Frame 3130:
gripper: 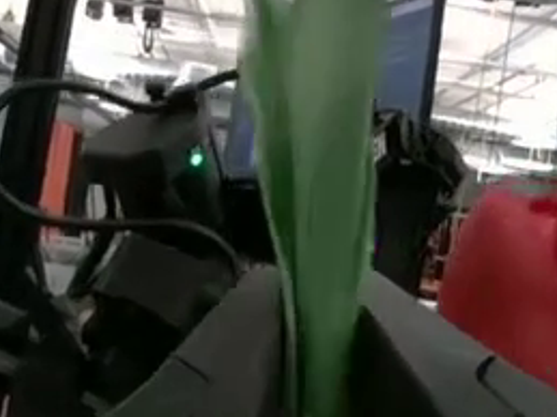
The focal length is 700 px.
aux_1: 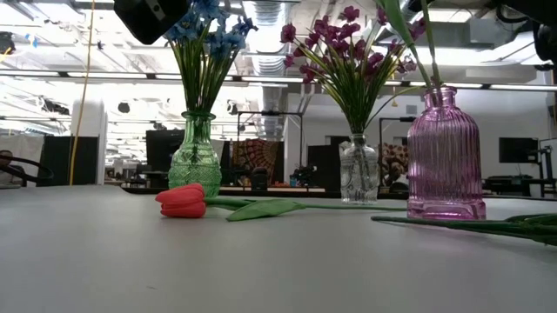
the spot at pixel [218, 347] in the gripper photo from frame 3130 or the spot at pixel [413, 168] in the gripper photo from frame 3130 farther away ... The spot at pixel [413, 168] in the gripper photo from frame 3130.
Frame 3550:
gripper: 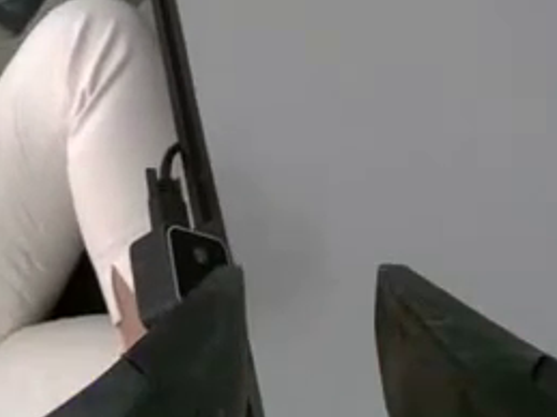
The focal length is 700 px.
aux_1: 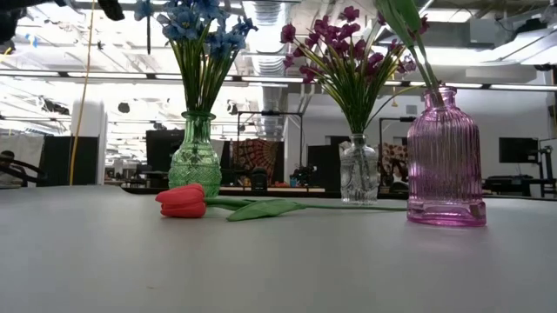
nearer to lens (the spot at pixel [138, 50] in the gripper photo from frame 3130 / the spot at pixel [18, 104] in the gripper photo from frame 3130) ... The spot at pixel [18, 104] in the gripper photo from frame 3130.
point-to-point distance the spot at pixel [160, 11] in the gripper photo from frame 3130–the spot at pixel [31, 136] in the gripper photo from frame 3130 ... 4.623 metres.
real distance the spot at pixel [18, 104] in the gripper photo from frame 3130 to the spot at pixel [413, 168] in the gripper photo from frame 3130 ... 0.369 metres.
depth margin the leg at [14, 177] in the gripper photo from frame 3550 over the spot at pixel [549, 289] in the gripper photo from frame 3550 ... 0.323 metres.
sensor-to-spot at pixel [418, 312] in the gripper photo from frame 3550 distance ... 0.087 metres.
